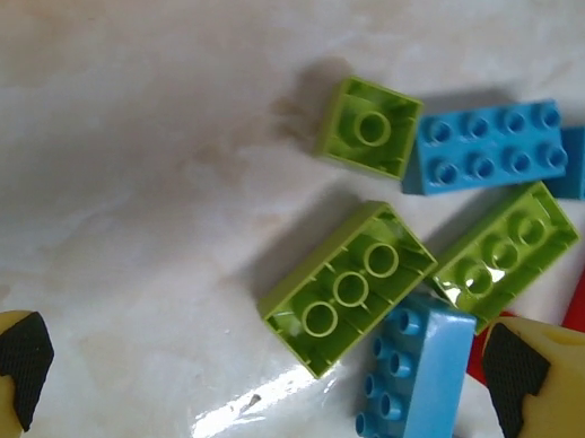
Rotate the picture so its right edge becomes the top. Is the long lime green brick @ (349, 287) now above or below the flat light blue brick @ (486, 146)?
Below
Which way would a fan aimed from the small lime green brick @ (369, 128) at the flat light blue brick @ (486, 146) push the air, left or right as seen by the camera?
Right
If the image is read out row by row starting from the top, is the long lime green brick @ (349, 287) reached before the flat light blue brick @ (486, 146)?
No
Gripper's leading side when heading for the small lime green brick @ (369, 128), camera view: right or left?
Right
